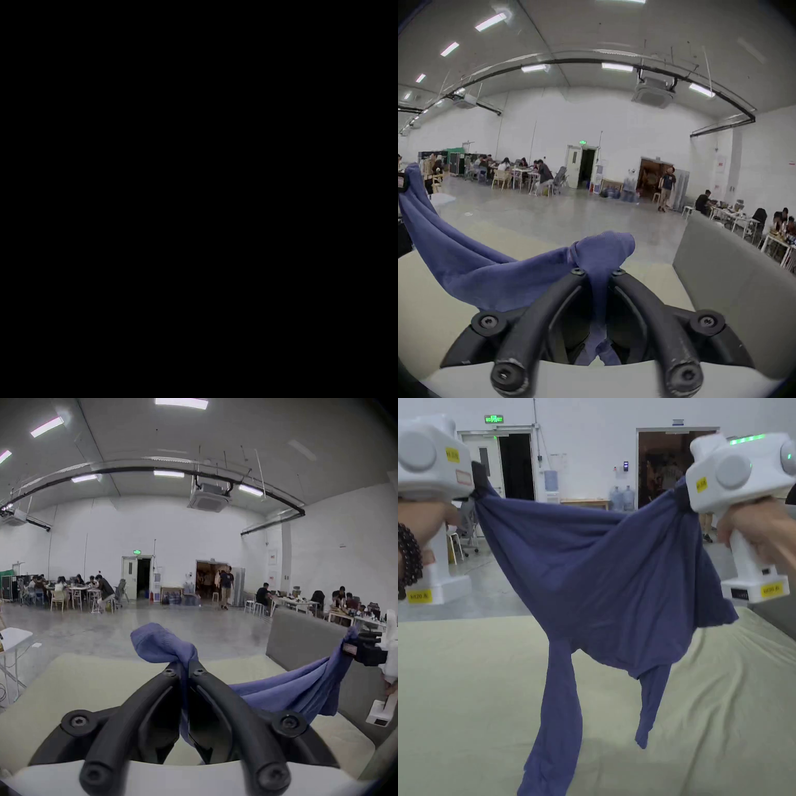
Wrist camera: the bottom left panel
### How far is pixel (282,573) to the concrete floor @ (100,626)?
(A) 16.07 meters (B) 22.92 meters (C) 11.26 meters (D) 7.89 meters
(D) 7.89 meters

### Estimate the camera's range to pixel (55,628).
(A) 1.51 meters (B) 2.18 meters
(B) 2.18 meters

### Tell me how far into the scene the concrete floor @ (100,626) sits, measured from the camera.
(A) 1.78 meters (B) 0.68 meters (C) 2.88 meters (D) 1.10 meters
(C) 2.88 meters

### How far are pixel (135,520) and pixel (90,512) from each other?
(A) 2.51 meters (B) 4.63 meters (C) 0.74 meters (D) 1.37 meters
(A) 2.51 meters

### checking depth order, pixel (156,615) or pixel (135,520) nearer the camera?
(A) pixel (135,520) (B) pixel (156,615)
(B) pixel (156,615)

